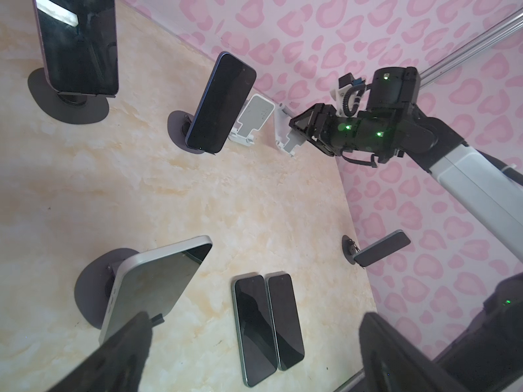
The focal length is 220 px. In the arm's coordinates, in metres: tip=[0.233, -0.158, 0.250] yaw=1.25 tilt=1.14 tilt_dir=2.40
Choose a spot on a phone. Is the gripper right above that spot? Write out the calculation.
Phone: at (152, 288)
Spot straight below the gripper: (108, 333)
Error right in the image ~ -0.002 m
Error up in the image ~ 0.029 m
Image right, in the arm's axes = (cos(yaw), sin(yaw)) = (cos(1.25), sin(1.25)) = (0.315, 0.949)
Image up, in the arm's axes = (-sin(yaw), cos(yaw)) = (-0.949, 0.315)
Move = error right * image right + error up * image up = -0.002 * (0.315, 0.949) + 0.029 * (-0.949, 0.315) = (-0.028, 0.007) m
Target = tip + move = (0.233, -0.158) + (-0.028, 0.007) = (0.205, -0.151) m
Length of the move = sqrt((-0.028)**2 + 0.007**2) = 0.029 m
Lined up (within 0.02 m)? 0.029 >= 0.02, so no
